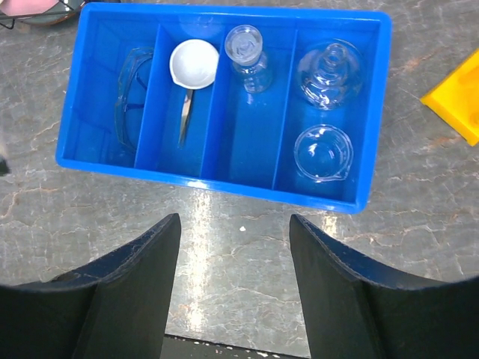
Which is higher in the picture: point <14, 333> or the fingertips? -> the fingertips
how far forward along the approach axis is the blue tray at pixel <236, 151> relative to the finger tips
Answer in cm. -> 19.5 cm
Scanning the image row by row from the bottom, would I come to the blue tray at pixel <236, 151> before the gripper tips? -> no
